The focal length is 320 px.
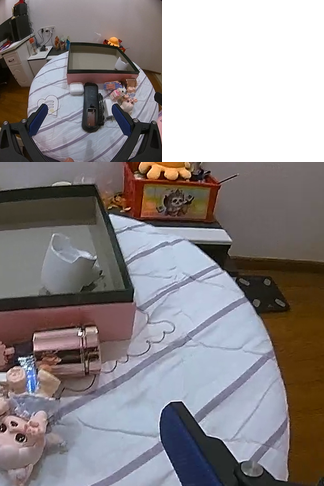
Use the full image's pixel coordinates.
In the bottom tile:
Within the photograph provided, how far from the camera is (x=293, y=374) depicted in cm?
128.2

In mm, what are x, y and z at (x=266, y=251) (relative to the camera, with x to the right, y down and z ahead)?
(603, -386, 1680)

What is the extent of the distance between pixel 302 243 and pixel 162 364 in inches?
67.62

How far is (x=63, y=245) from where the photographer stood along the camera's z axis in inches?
12.29

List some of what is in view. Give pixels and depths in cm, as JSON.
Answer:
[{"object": "white cup", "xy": [65, 272], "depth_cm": 29.1}]

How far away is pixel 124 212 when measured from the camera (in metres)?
1.130

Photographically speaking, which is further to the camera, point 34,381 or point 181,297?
point 181,297

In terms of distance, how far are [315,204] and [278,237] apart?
29.9 cm

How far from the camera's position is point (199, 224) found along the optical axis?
3.813ft

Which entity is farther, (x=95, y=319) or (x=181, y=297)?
(x=181, y=297)

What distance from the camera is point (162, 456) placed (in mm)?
225

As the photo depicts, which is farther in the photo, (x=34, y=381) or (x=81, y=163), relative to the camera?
(x=81, y=163)

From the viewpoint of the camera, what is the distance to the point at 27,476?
18.4 cm

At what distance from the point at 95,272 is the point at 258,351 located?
0.607ft

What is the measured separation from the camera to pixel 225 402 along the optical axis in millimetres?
269

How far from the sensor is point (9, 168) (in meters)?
1.027

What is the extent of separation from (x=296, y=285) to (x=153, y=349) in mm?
1668

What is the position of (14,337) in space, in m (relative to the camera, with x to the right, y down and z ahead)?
(-0.129, 0.012, 0.259)
